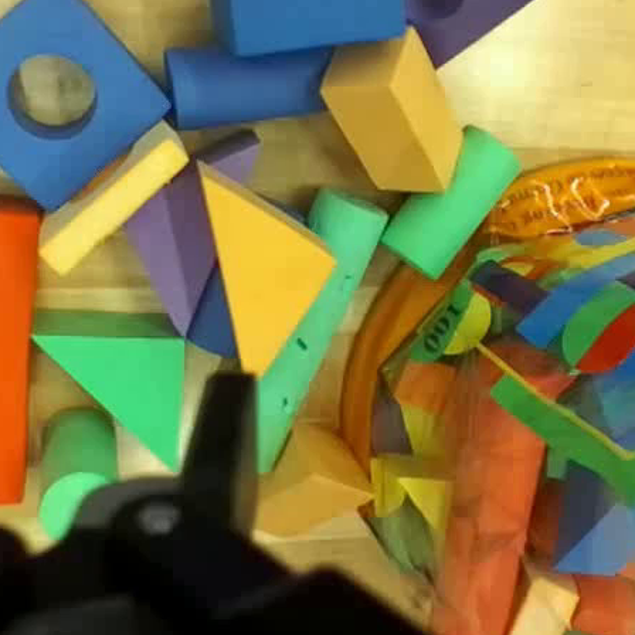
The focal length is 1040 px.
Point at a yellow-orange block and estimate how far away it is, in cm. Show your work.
Position in the image: (383, 87)
Endpoints: (348, 139), (444, 94)
Size in the image = sqrt((444 - 348)^2 + (139 - 94)^2) = 106 px
Physical size ≈ 4.9 cm
Depth = focal length * physical size / size in the image = 1040 * 4.9 / 106 = 48.1 cm
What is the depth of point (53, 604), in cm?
10.7
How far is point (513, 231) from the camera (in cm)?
52.7
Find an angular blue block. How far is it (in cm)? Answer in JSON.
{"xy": [48, 158], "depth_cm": 46.5}
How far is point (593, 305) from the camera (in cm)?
43.9
